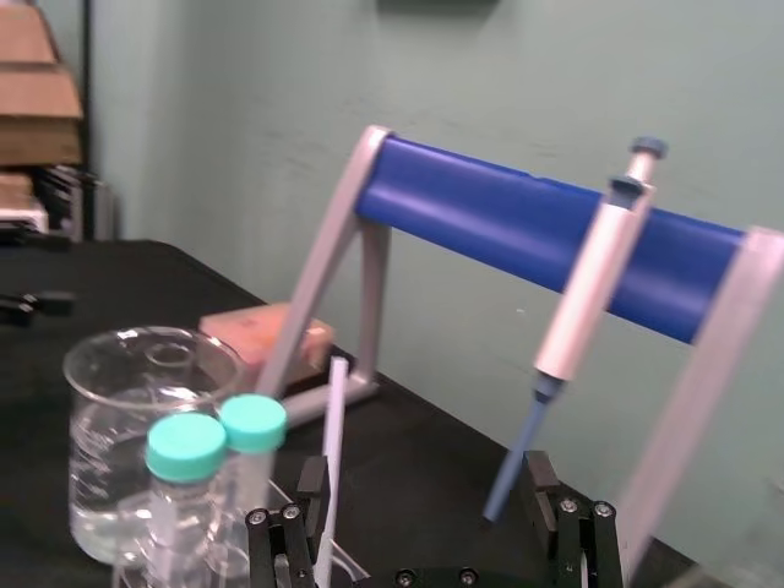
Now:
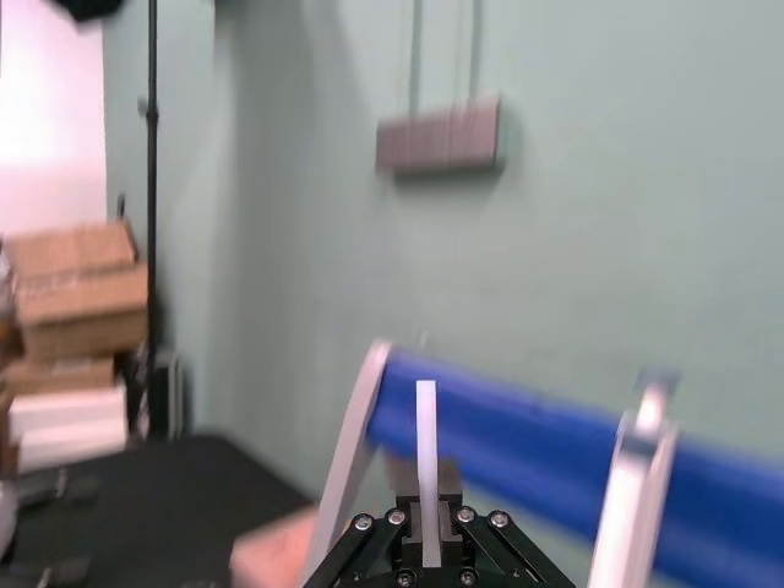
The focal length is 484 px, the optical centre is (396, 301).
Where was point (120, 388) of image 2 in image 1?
[39, 207]
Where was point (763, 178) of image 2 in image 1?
[746, 42]
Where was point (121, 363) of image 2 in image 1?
[39, 182]
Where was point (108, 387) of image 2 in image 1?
[25, 205]
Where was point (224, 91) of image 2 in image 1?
out of view
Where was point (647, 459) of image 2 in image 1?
[630, 200]
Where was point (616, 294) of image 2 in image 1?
[583, 147]
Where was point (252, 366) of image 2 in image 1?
[195, 198]
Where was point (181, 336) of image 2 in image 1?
[111, 161]
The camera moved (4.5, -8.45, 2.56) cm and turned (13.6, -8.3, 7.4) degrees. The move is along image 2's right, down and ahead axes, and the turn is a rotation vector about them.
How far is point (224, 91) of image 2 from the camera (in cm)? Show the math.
Match in image 1: out of view, so can't triangulate
Estimated depth ≈ 141.0 cm
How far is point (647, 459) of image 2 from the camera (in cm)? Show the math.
Match in image 1: (630, 200)
Lens distortion: small
With the camera's turn undone = (630, 200) rotated by (-13.6, 8.3, -7.4) degrees = (706, 277)
Shift in y = 277 - 459 = -182 px
Pixels from centre = 277 - 301 = -24 px
Depth = (focal length * move down - pixels from centre * move ahead) / shift = (484 * (-8.45) - (-24) * 2.56) / (-182) = (-4089.8 - (-61.44)) / (-182) = -4028.36 / (-182) = 22.1 cm
